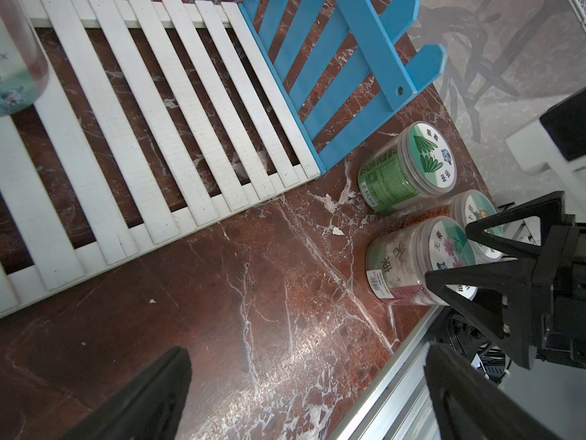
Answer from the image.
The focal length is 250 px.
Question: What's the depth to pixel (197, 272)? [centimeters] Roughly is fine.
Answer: Close to 22 cm.

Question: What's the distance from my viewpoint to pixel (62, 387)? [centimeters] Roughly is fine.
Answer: Approximately 17 cm.

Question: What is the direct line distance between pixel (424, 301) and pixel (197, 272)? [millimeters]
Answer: It comes to 224 mm.

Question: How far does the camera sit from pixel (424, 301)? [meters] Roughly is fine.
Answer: Estimated at 0.25 m.

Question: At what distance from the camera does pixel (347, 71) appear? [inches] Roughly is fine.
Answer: Approximately 8 in.

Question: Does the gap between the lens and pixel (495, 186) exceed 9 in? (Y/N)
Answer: Y

